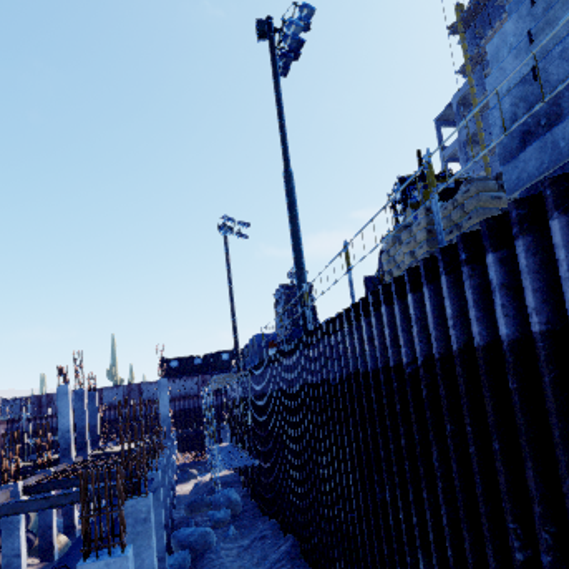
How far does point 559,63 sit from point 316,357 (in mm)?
8842

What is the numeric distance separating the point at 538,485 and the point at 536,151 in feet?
10.8

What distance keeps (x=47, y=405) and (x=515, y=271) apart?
6308cm

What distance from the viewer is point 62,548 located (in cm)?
2840

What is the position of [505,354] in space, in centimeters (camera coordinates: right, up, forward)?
(218, -68, 493)

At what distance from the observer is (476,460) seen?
559 cm

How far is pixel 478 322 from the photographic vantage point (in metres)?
5.40

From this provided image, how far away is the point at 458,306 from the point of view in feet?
19.3

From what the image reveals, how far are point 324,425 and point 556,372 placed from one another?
27.9 ft

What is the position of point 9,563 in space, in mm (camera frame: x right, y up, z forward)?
(-9487, -9857, 19916)

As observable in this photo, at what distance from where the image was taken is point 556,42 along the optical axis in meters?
4.92

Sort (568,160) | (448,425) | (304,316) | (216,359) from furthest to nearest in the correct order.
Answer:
(216,359)
(304,316)
(448,425)
(568,160)

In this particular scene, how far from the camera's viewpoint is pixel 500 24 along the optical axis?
130 feet

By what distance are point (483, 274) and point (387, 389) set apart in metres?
3.27

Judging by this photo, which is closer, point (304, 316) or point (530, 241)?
point (530, 241)

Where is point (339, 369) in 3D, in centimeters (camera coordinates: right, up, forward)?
(118, -172, 1065)

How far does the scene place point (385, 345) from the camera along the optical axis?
27.0 ft

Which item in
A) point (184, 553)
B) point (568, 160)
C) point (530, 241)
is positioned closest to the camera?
point (530, 241)

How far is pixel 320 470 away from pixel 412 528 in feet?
16.8

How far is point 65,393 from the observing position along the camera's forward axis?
30.8 metres

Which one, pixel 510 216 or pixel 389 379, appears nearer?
pixel 510 216

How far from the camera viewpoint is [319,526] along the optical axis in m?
13.3

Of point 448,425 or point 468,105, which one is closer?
point 448,425
